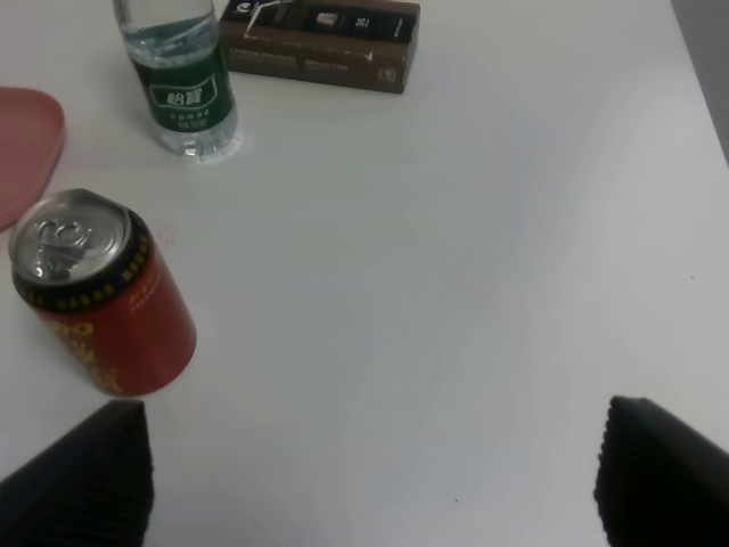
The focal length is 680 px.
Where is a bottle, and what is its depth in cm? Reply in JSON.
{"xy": [171, 34], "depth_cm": 42.5}
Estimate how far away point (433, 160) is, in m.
0.501
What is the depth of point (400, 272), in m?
0.442
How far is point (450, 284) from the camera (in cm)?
43.7
